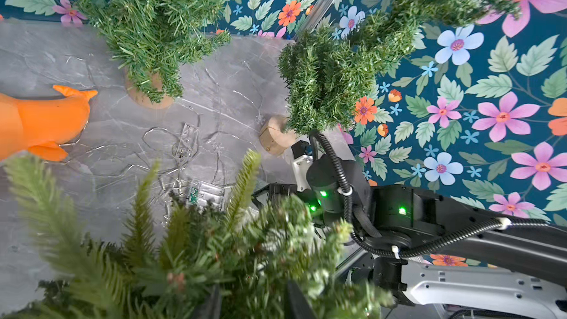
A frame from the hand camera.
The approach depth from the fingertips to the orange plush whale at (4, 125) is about 231 mm.
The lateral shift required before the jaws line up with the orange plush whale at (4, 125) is 348 mm to the left.
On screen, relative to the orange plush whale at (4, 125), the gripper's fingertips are lower.
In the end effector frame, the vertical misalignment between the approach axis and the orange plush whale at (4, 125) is 3 mm up.
